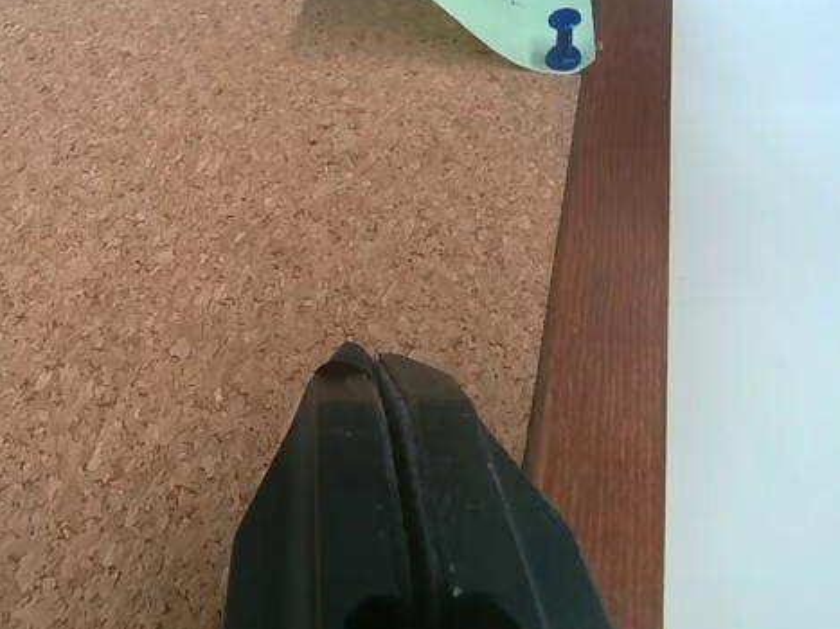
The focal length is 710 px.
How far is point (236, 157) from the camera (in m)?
0.146
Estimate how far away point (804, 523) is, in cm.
10.2
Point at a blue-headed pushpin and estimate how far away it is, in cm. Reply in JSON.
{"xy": [563, 58], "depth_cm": 15.8}
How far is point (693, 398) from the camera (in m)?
0.116
